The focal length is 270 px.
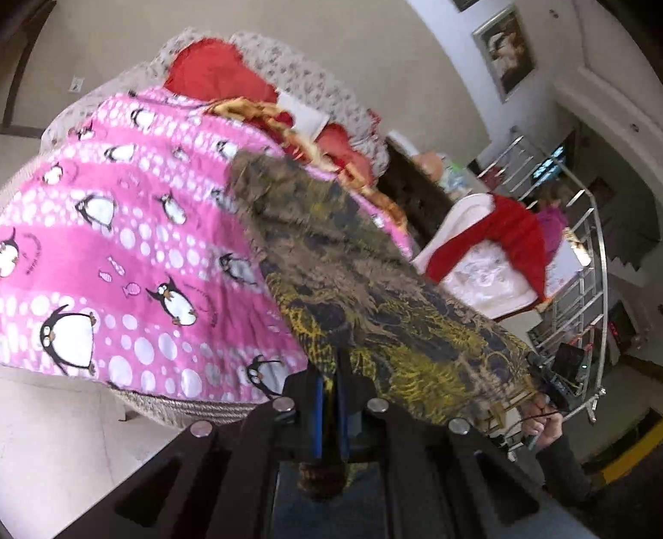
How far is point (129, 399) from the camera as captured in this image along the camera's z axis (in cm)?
13.3

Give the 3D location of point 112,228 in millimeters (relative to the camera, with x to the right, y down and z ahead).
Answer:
(-216, -45, 192)

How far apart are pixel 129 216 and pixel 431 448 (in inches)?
12.38

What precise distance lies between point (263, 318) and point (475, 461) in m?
0.275

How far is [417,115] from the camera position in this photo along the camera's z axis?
1628 mm

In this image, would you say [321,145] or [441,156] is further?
[441,156]

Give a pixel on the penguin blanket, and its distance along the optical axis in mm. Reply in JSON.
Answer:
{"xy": [121, 258], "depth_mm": 187}

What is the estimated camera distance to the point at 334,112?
1.134 m

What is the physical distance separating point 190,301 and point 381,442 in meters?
0.228

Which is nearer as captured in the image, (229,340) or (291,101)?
(229,340)

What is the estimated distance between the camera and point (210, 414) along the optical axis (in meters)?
0.181

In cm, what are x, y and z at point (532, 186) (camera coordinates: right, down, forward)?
(243.2, -104.6, 239.0)

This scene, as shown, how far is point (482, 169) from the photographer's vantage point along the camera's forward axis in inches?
92.00

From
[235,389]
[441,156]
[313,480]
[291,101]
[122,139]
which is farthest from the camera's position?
[441,156]

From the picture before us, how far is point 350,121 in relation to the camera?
121.6 centimetres

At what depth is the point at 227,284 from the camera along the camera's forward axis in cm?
28.7

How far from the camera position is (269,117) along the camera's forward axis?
0.583 metres

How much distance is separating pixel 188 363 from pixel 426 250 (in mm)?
985

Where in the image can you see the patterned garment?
(371, 292)
